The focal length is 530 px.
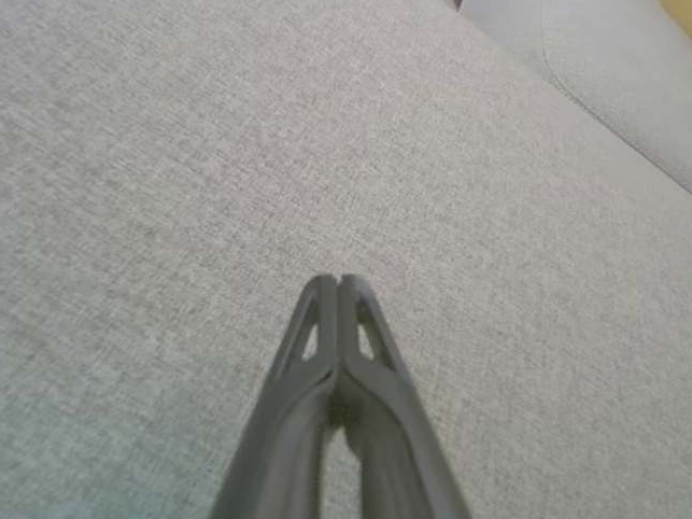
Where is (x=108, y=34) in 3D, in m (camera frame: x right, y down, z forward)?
(-0.076, -0.072, 0.164)

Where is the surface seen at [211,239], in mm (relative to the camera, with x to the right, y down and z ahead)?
(-37, -5, 142)

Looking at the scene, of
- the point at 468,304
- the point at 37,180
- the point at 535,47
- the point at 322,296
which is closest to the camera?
the point at 322,296

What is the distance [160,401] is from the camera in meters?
0.116

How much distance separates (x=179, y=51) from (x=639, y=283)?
0.718 feet

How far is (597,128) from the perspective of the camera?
361mm

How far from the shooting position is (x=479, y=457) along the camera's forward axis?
0.149 meters

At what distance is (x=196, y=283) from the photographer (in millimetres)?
134

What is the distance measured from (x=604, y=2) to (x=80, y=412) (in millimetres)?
961

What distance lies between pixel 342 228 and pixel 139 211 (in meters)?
0.062

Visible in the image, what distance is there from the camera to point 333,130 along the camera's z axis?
7.60 inches

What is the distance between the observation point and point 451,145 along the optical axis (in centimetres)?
22.8

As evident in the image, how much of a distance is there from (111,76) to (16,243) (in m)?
0.064

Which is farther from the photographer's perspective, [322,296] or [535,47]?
[535,47]

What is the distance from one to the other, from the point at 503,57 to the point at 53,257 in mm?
320

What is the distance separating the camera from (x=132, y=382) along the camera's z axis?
11.5cm

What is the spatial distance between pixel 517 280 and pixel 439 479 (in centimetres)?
14.5

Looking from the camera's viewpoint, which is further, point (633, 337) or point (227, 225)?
point (633, 337)

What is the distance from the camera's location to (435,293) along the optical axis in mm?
173

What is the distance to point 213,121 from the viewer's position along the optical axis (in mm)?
166

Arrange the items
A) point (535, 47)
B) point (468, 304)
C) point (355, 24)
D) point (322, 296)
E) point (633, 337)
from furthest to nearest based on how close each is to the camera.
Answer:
point (535, 47)
point (355, 24)
point (633, 337)
point (468, 304)
point (322, 296)

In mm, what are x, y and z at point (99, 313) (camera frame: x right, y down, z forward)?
(-56, 12, 119)

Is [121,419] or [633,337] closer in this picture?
[121,419]
